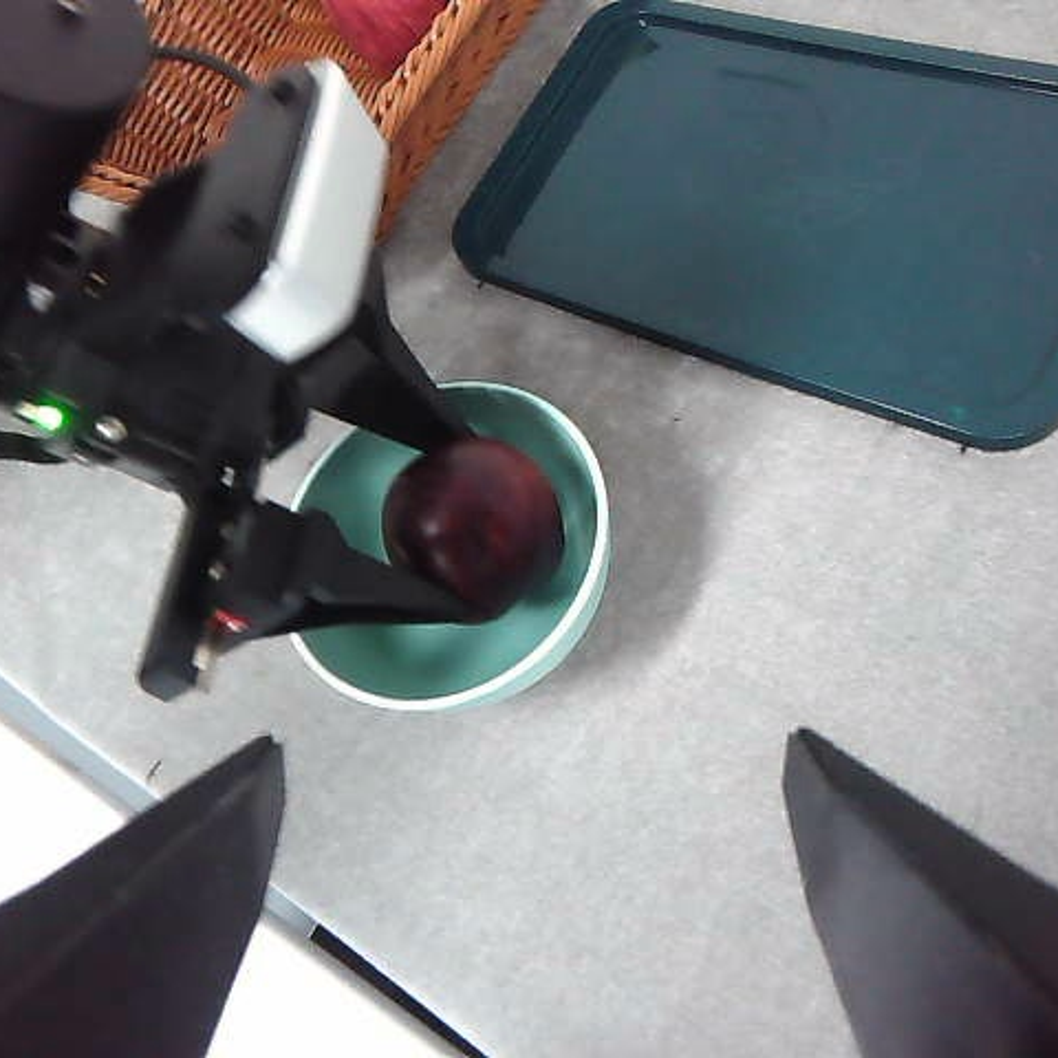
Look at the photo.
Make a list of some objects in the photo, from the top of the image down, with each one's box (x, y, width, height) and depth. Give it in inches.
1. brown wicker basket: [84, 0, 456, 234]; 20.9 in
2. mint green bowl: [291, 381, 320, 329]; 14.1 in

